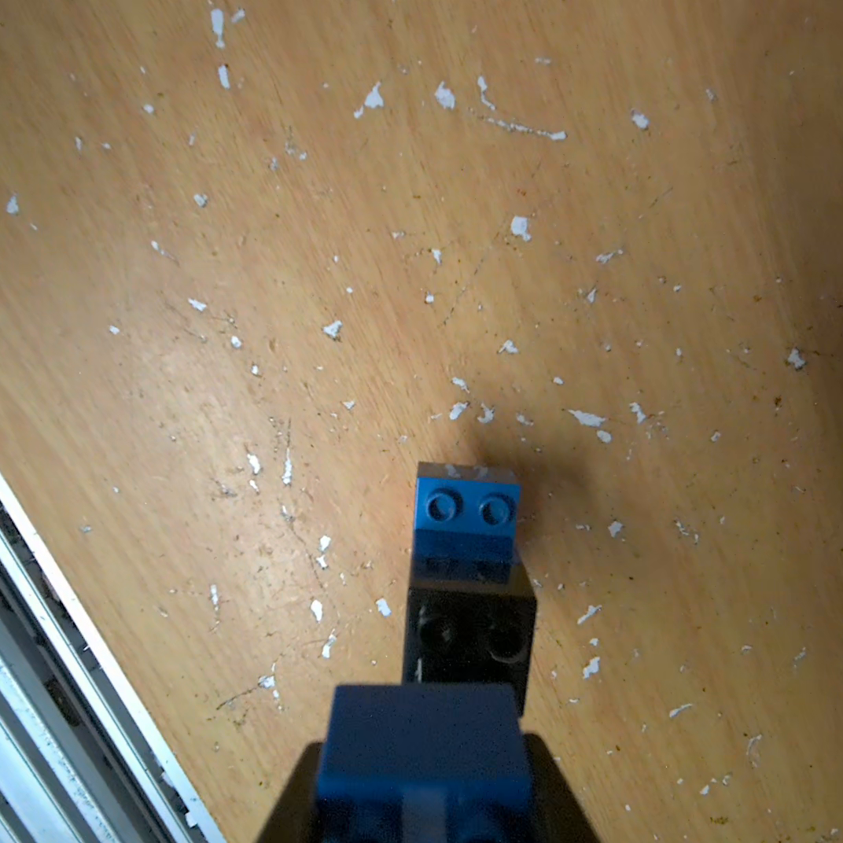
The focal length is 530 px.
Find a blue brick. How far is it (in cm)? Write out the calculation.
Position in the image: (425, 781)
Edge pixels: (320, 813), (526, 813)
Size in pixels = 526 - 320 = 206 px
True size ~ 2.8 cm
Depth = focal length * true size / size in pixels = 530 * 2.8 / 206 = 7.2 cm
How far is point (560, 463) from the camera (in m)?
0.215
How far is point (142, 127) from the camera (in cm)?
19.2
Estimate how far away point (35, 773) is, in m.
0.254
